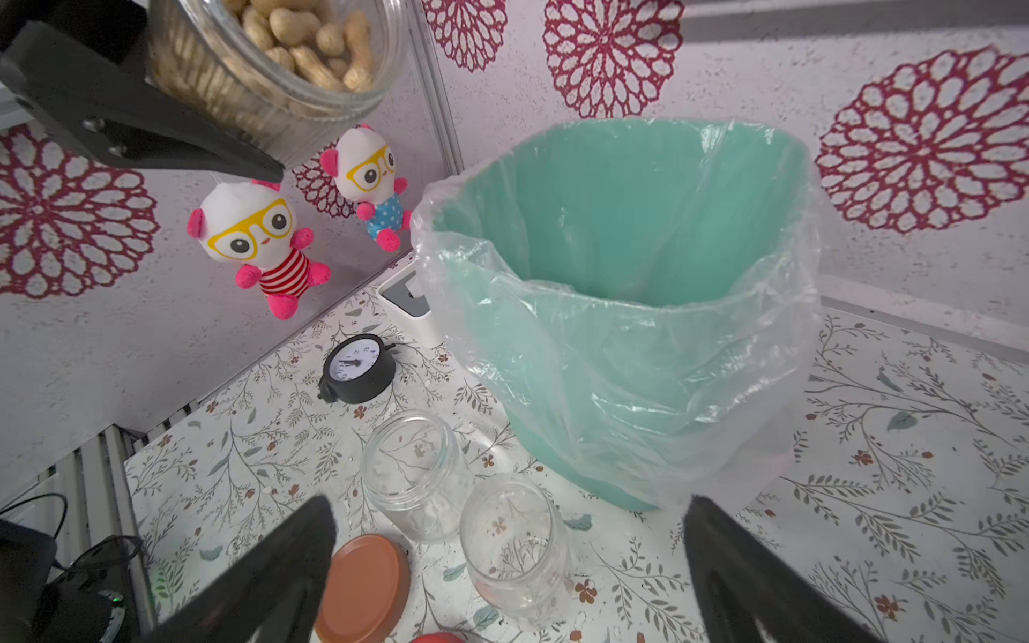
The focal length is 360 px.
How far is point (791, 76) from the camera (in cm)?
40.4
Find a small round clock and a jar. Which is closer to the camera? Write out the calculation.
Small round clock: at (359, 369), depth ~ 48.8 cm
Jar: at (209, 68), depth ~ 13.9 cm
Depths: 13.9 < 48.8
Closer: jar
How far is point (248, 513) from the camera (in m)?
0.411
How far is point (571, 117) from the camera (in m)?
0.597
